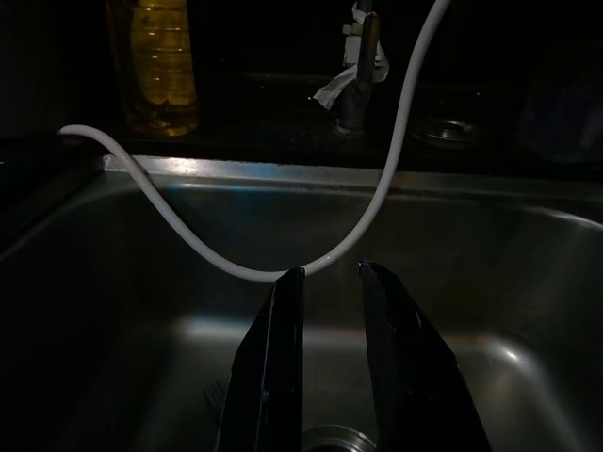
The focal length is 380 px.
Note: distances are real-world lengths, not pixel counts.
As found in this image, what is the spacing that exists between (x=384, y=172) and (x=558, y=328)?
0.757 feet

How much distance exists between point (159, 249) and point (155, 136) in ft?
0.373

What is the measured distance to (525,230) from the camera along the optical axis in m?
0.363

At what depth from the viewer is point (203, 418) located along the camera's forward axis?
1.171 ft

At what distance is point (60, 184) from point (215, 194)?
5.13 inches

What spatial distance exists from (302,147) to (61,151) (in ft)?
0.722

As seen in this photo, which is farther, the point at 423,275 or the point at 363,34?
the point at 423,275

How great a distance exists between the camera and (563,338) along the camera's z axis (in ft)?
1.195

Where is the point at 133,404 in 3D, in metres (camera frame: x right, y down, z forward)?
(-0.158, 0.176, 0.357)

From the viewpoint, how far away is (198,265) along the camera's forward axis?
39.1 cm

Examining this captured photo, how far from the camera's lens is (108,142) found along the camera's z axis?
14.08 inches

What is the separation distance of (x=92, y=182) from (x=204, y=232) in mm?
112

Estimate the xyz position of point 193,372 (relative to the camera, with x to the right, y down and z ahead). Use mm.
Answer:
(-110, 160, 392)

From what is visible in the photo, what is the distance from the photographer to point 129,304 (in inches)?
15.25

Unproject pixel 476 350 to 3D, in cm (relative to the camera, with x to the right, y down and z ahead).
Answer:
(19.5, 14.7, 41.8)

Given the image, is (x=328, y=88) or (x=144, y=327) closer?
(x=328, y=88)

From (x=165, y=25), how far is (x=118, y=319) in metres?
0.289

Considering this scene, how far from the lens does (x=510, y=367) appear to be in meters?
0.397

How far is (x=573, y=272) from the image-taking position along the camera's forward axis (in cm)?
35.1

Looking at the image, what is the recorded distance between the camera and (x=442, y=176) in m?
0.369
